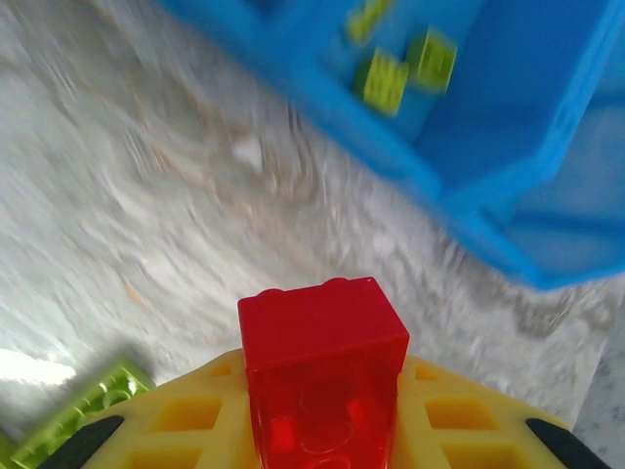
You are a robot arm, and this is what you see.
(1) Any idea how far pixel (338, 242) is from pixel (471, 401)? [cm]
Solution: 23cm.
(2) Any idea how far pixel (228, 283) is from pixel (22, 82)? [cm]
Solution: 15cm.
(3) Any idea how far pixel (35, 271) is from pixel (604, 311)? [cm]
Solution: 64cm.
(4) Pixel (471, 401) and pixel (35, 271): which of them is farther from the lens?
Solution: Pixel (35, 271).
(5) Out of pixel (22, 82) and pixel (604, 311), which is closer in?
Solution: Pixel (22, 82).
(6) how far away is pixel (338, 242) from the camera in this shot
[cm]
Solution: 29cm.
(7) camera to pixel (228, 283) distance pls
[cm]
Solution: 25cm.
